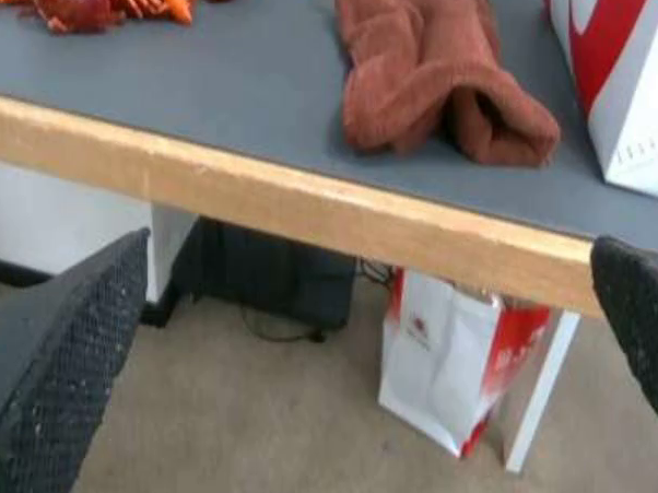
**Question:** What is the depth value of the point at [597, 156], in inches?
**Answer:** 11.6in

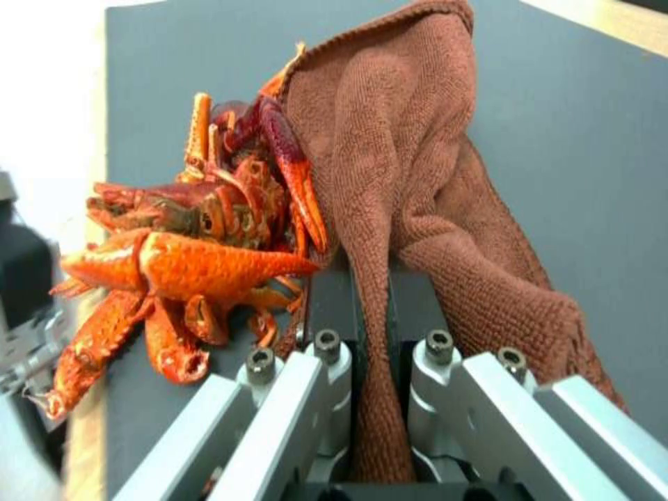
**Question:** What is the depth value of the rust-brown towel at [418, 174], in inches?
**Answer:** 5.7in

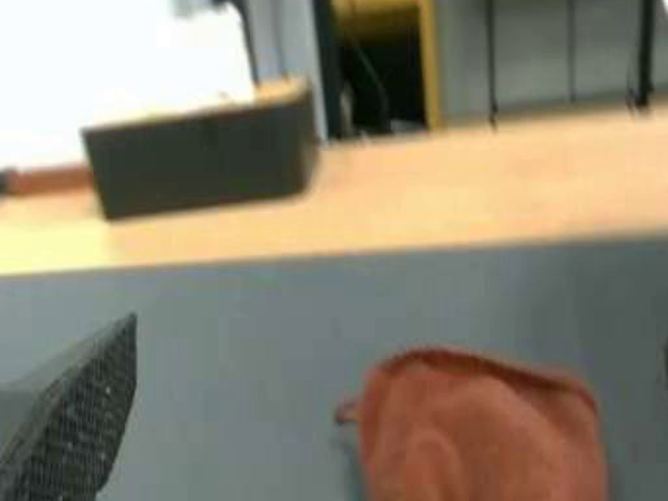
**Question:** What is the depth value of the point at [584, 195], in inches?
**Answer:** 20.7in

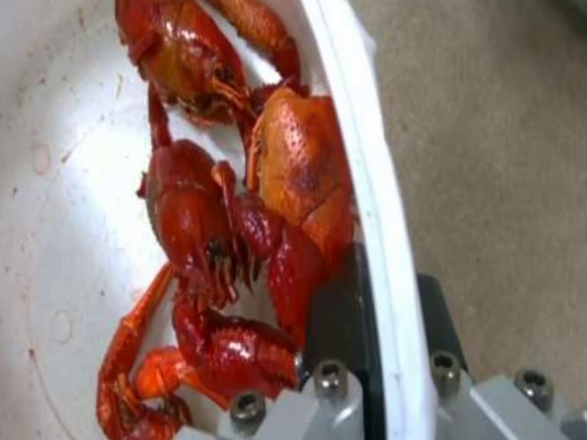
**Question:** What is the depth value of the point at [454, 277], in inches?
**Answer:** 26.3in

